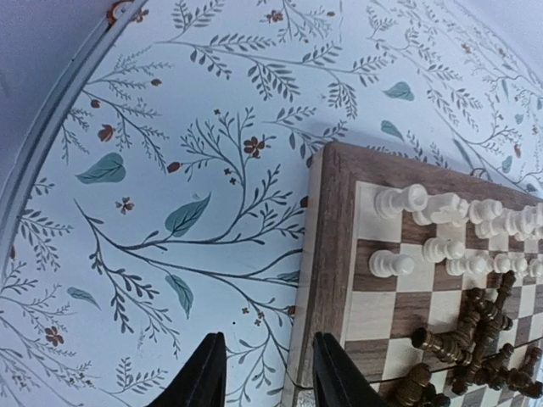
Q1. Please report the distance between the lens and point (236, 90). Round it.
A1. From the viewpoint of this photo, point (236, 90) is 18 centimetres away.

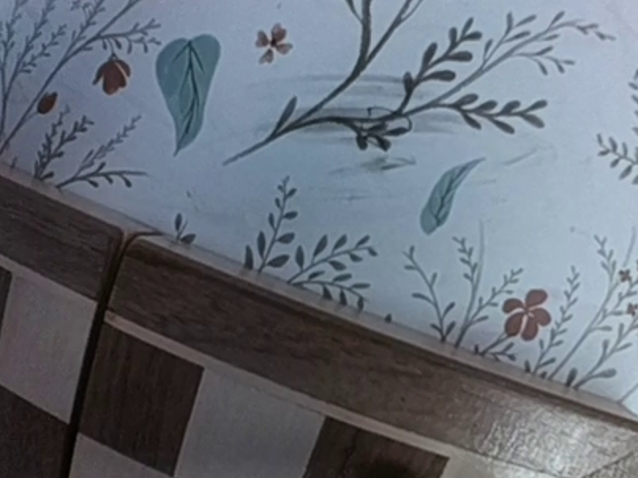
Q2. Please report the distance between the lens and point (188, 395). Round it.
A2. From the viewpoint of this photo, point (188, 395) is 12 centimetres away.

